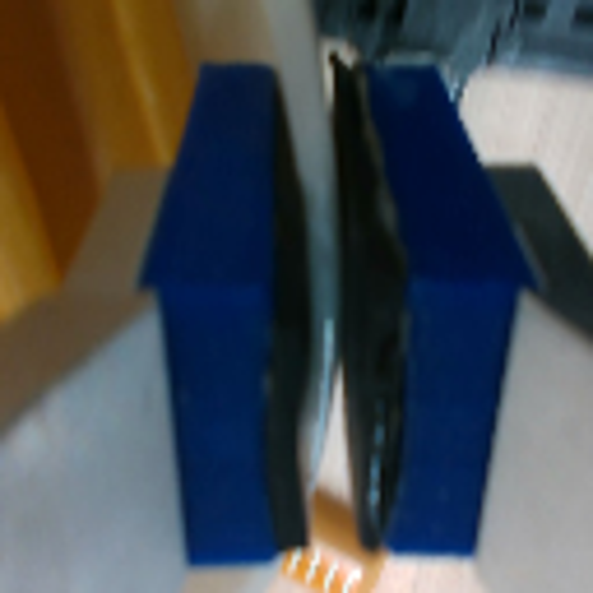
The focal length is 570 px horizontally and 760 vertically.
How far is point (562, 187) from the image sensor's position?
34.2 centimetres

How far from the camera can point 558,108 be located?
335 millimetres

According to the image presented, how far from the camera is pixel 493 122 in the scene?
0.340m

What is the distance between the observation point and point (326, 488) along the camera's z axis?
423mm

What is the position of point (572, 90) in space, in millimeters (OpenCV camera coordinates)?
(158, -88, 332)

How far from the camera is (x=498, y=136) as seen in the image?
0.342 meters

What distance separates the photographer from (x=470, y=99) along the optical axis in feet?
1.109

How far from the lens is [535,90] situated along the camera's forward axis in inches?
13.11

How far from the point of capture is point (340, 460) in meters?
0.420

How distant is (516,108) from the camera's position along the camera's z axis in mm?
337
